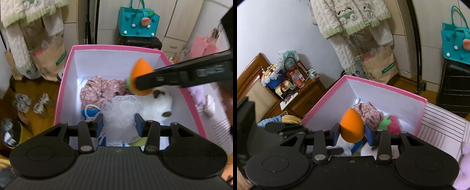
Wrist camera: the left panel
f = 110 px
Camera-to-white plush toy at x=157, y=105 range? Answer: The depth of the white plush toy at x=157, y=105 is 7.4 inches.
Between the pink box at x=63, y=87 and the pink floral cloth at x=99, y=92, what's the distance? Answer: The actual distance between the pink box at x=63, y=87 and the pink floral cloth at x=99, y=92 is close to 3.6 inches.
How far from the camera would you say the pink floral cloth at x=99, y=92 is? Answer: The range from the camera to the pink floral cloth at x=99, y=92 is 8.9 inches.
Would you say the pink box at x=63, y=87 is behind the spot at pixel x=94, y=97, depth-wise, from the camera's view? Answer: no
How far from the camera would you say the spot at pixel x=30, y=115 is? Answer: The depth at the spot at pixel x=30, y=115 is 32.1 inches.
